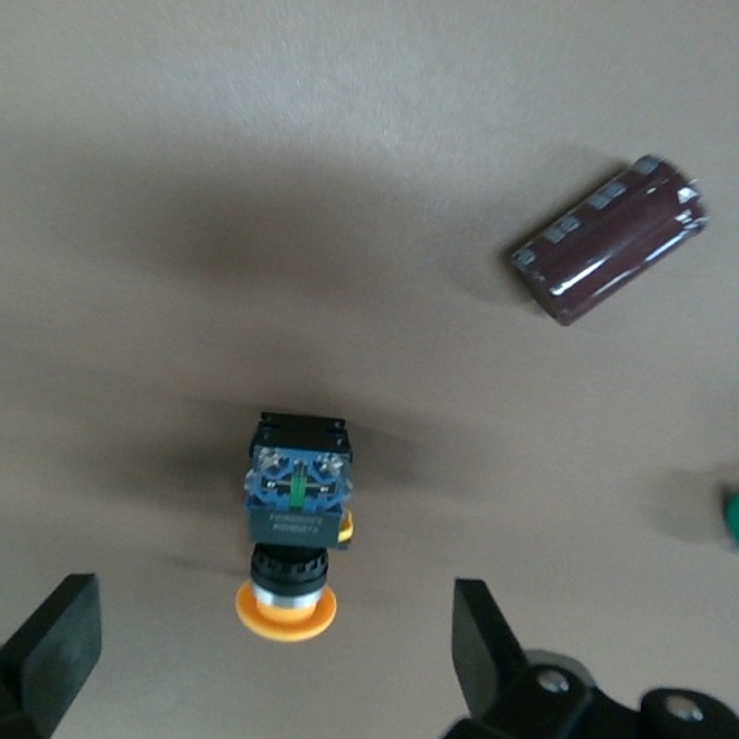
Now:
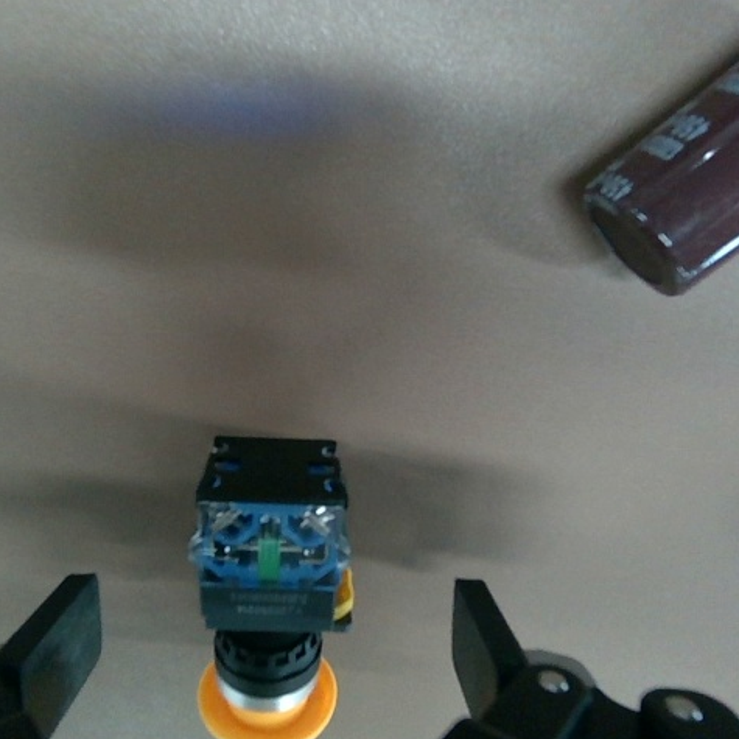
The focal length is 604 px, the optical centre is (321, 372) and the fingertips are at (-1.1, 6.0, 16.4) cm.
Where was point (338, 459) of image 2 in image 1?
[346, 430]
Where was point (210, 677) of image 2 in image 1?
[247, 586]
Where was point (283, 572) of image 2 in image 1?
[306, 501]
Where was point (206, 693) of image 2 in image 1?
[242, 598]
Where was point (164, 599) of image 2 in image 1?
[208, 537]
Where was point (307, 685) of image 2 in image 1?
[317, 591]
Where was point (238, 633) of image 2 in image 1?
[272, 547]
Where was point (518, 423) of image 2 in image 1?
[472, 412]
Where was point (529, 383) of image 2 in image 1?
[479, 384]
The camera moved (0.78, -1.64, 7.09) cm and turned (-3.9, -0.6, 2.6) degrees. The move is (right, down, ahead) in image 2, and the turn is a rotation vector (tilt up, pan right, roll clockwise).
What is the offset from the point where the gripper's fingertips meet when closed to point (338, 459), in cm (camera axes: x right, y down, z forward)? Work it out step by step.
In image 1: (346, 430)
Lens distortion: small
With the camera's turn undone = (346, 430) rotated by (3.9, 0.6, -2.6) degrees = (354, 387)
Shift in y = 387 − 459 = -72 px
Pixels from centre = 387 − 372 = 15 px
Depth = (focal length × move down − pixels from centre × move ahead) / shift = (604 × (-1.64) − 15 × 7.09) / (-72) = (-990.56 − 106.35) / (-72) = -1096.91 / (-72) = 15.2 cm
Right of the camera = (x − centre x) × depth / focal length = (338 − 321) × 15.2 / 604 = 0.4 cm
Down from the camera = (y − centre y) × depth / focal length = (459 − 372) × 15.2 / 604 = 2.2 cm
From the fingertips = (right, down, depth) − fingertips = (0.4, 2.2, 15.2) − (-1.1, 6.0, 16.4) = (1.5, -3.8, -1.2) cm
Between the fingers? no
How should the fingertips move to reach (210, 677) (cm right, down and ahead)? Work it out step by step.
In image 1: (247, 586)
Lens distortion: small
With the camera's turn undone = (247, 586) rotated by (3.9, 0.6, -2.6) degrees = (264, 543)
Shift in y = 543 − 677 = -134 px
Pixels from centre = 543 − 372 = 171 px
Depth = (focal length × move down − pixels from centre × move ahead) / shift = (604 × (-1.64) − 171 × 7.09) / (-134) = (-990.56 − 1212.39) / (-134) = -2202.95 / (-134) = 16.4 cm
Right of the camera = (x − centre x) × depth / focal length = (210 − 321) × 16.4 / 604 = -3.0 cm
Down from the camera = (y − centre y) × depth / focal length = (677 − 372) × 16.4 / 604 = 8.3 cm
From the fingertips = (right, down, depth) − fingertips = (-3.0, 8.3, 16.4) − (-1.1, 6.0, 16.4) = (-1.9, 2.3, 0.0) cm
Between the fingers? no
